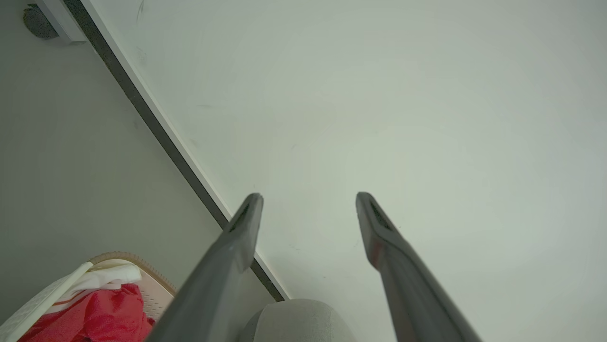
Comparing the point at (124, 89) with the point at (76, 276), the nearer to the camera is the point at (76, 276).
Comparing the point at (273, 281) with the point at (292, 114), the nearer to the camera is the point at (292, 114).
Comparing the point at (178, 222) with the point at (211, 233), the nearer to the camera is the point at (178, 222).
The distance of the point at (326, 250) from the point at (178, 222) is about 515 mm.
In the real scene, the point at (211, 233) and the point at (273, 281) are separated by 342 mm, point to point.
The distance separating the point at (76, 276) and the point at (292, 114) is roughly 538 mm.
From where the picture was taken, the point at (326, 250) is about 869 mm away.
